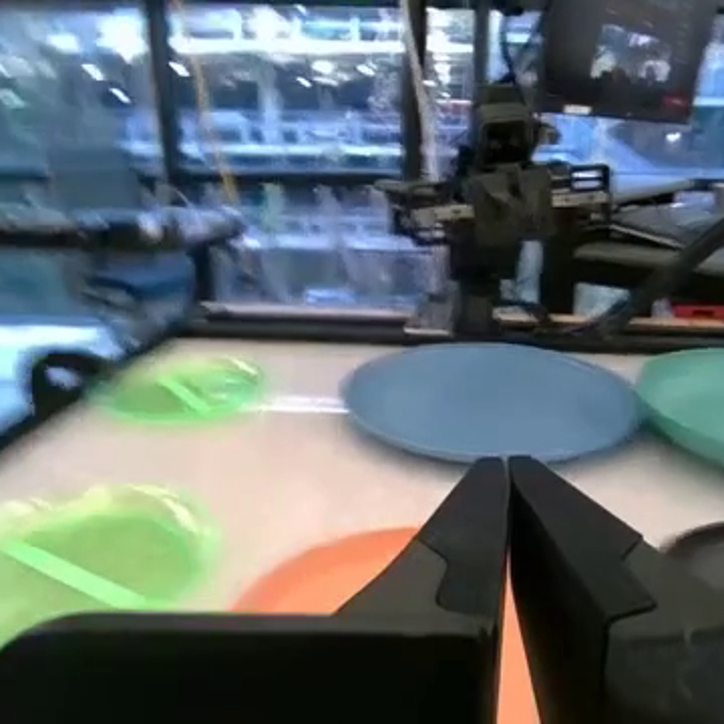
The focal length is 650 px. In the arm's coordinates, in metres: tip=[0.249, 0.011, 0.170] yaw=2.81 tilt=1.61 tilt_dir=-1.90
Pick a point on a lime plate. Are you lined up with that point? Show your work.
Lime plate: pixel (109, 552)
Going straight down, the gripper lands: below the picture
Offset right in the picture: about -0.199 m
Offset up in the picture: about 0.228 m
Picture right, in the arm's axes = (cos(yaw), sin(yaw)) = (cos(2.81), sin(2.81)) = (-0.946, 0.326)
Picture up, in the arm's axes = (-sin(yaw), cos(yaw)) = (-0.326, -0.946)
Move = offset right * picture right + offset up * picture up = -0.199 * (-0.946, 0.326) + 0.228 * (-0.326, -0.946) = (0.114, -0.281) m
New position = tip + move = (0.249, 0.011) + (0.114, -0.281) = (0.363, -0.270) m
Length of the move = sqrt(0.114^2 + (-0.281)^2) = 0.303 m
Lined up (within 0.02 m)? 0.303 >= 0.02, so no
